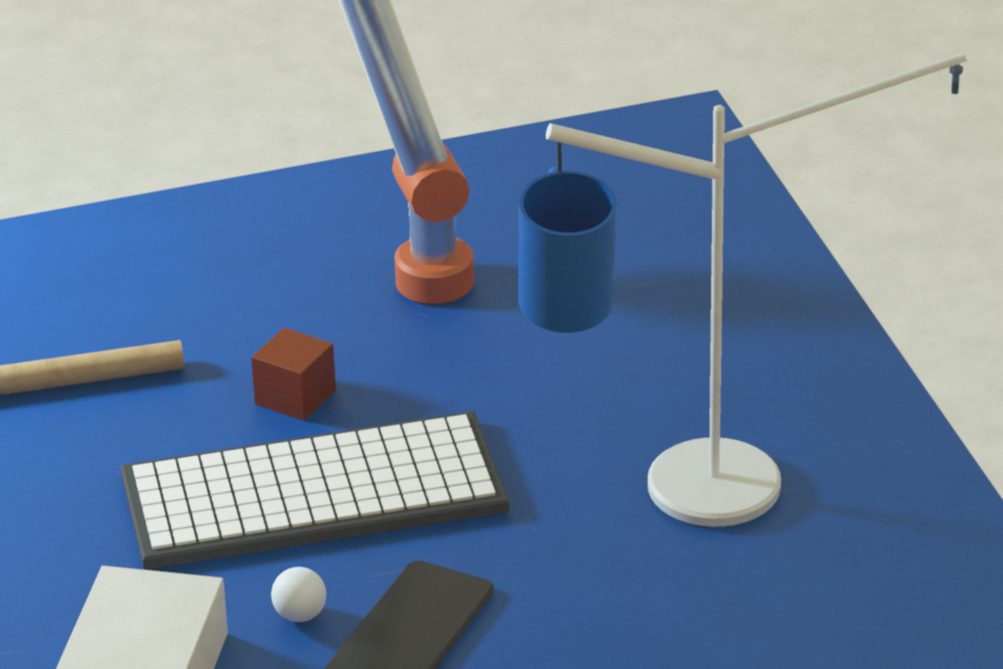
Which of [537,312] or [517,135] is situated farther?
[517,135]

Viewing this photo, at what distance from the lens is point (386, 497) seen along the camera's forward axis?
296.6cm

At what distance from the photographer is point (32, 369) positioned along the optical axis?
311.4cm

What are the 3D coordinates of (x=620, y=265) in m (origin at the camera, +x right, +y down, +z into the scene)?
(0.107, -0.062, 3.266)

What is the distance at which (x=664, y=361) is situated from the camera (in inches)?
123.75

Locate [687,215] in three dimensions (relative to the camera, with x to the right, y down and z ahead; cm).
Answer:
(17.0, -10.9, 333.1)

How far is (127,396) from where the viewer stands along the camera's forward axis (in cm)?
311.9

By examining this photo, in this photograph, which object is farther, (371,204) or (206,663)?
(371,204)

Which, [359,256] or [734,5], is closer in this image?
[359,256]

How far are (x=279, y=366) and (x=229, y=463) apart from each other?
0.103 metres

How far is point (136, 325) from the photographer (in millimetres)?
3207

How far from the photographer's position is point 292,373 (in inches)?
120.47

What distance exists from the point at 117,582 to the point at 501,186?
713 mm

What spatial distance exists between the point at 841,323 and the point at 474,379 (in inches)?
12.93

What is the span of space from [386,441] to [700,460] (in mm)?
262

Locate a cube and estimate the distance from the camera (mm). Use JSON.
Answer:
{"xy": [294, 374], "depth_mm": 3059}

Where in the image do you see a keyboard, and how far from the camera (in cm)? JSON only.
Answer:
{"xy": [312, 489], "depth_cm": 297.7}

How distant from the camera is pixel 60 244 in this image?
10.879 ft

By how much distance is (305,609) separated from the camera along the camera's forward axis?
284.1cm
